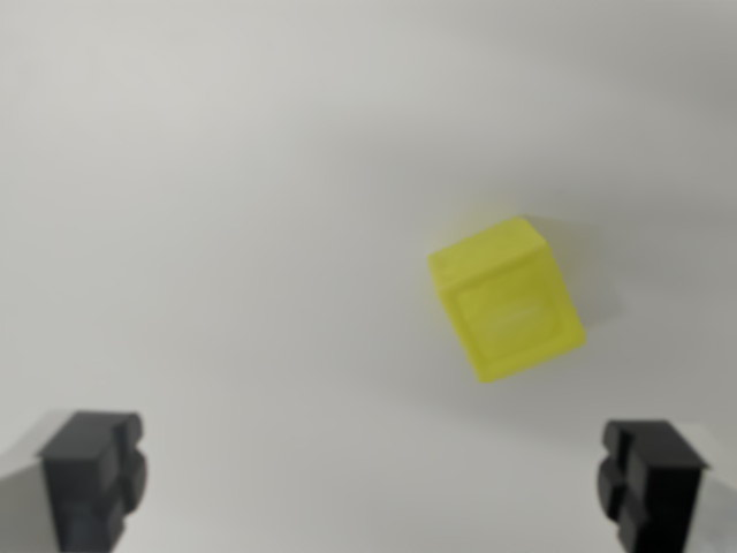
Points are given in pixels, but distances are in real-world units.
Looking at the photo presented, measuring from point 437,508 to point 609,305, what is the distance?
0.541 ft

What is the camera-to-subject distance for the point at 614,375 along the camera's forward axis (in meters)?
0.339

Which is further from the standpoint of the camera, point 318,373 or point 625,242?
point 318,373

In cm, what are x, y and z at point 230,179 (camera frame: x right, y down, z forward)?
(-7.6, -5.1, 30.3)

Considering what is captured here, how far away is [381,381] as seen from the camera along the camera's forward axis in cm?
34.1

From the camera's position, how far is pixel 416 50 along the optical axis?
11.14 inches

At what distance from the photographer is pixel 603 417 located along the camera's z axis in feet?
1.143

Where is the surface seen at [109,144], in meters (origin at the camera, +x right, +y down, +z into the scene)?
(-0.136, -0.068, 0.297)

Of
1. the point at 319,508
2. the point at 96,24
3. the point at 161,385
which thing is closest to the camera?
the point at 96,24

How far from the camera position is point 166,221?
31.0 centimetres

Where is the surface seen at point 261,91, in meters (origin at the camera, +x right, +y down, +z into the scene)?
(-0.057, -0.092, 0.289)

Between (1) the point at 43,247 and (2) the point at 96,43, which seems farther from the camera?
(1) the point at 43,247

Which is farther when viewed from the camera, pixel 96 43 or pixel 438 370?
pixel 438 370

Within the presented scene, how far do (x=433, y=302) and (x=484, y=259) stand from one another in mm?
58

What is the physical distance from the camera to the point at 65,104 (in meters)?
0.291

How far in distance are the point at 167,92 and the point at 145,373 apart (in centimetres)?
15.8

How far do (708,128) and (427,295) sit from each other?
16.5 cm

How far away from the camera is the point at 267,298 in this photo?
32.4 cm

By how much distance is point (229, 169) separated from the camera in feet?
0.988

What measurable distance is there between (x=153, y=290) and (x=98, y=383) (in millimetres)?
68

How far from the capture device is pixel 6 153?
299mm

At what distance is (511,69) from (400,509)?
10.50 inches

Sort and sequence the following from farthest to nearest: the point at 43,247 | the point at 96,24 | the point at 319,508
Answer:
the point at 319,508 > the point at 43,247 > the point at 96,24
